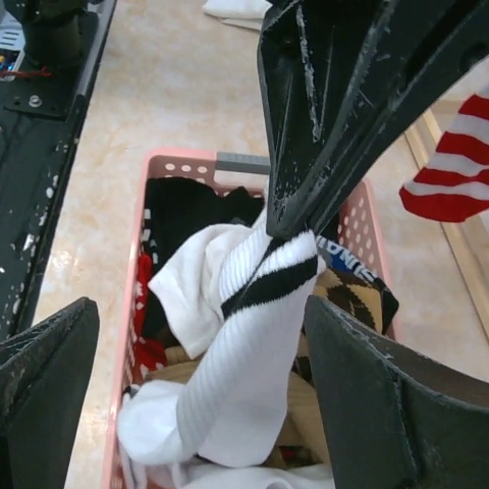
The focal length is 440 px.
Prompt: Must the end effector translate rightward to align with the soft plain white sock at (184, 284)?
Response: no

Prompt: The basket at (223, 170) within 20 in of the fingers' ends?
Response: yes

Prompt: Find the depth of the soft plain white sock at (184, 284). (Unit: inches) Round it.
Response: 13 in

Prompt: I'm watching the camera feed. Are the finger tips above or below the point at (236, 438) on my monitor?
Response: above

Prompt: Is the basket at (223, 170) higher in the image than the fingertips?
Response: yes

